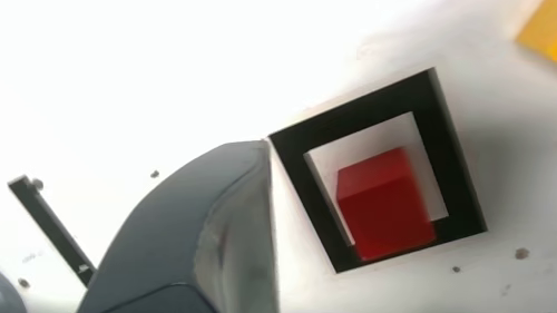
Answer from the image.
- gripper opening for the red cube: 40 mm
- the red cube or the narrow black strip seen at <23, 189> in front: the red cube
